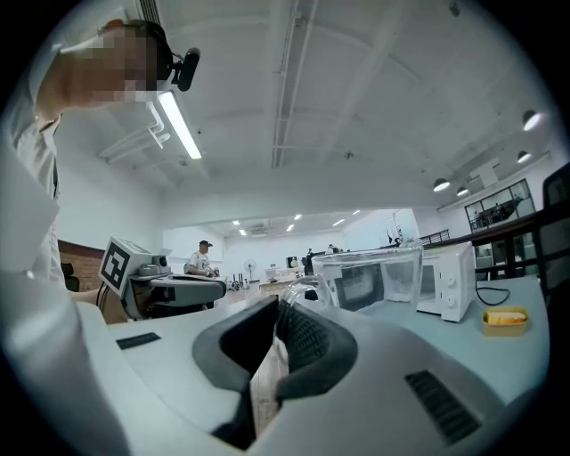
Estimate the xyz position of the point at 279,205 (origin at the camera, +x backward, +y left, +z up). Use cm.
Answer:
(-308.4, 10.4, 51.7)

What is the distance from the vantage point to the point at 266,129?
6.973ft

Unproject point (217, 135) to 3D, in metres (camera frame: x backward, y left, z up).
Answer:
(-2.110, 1.248, 1.740)

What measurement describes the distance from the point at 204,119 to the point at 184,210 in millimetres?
2025

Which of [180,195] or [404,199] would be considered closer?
[180,195]

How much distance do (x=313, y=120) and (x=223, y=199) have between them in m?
2.542

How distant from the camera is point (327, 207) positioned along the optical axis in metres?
3.257

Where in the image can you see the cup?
(366, 277)

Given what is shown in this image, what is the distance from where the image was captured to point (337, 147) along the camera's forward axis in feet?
9.564

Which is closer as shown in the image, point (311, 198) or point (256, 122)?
point (256, 122)

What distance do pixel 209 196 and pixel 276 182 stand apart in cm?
162.6

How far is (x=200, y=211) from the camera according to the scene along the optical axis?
2.801 m

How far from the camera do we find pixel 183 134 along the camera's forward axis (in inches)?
52.97

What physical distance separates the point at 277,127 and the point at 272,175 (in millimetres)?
1190

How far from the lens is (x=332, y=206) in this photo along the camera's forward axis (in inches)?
129.31

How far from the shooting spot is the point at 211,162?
2.715 m

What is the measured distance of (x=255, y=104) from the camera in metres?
1.689

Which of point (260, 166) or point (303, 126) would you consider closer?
point (303, 126)
